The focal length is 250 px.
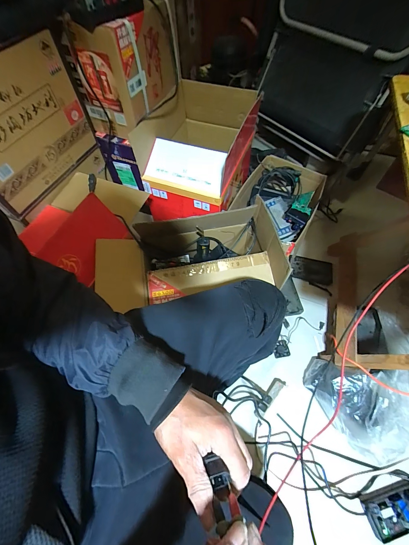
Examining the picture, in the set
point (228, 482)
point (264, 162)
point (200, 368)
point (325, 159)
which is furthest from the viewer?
point (325, 159)

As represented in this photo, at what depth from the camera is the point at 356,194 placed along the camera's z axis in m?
1.153

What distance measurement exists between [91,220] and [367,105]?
91.9cm

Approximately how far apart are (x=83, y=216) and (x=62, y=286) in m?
0.383

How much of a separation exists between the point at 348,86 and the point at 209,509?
1.140 meters

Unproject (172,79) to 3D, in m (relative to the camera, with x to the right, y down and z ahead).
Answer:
(-0.098, -0.599, 0.771)

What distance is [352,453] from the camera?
0.668 metres

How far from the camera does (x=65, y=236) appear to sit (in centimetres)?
59.8

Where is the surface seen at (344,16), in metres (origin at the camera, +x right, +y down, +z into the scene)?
(0.385, -0.702, 0.682)

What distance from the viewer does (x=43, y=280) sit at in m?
0.285

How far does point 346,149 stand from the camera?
876 mm

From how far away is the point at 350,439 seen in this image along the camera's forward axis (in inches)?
24.28

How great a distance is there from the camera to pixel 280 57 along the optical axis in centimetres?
91.8

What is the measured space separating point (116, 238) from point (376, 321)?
2.789ft

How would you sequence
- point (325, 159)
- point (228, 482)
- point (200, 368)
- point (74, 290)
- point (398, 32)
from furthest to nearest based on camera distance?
point (325, 159) → point (398, 32) → point (200, 368) → point (74, 290) → point (228, 482)

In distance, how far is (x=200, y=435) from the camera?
265 mm

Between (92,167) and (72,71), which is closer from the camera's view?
(72,71)

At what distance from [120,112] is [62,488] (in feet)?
2.916

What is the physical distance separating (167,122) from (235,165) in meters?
0.291

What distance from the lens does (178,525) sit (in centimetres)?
33.7

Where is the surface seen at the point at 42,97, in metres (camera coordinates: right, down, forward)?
(-0.412, -0.446, 0.633)

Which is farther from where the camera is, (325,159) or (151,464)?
(325,159)

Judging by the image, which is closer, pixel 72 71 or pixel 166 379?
pixel 166 379
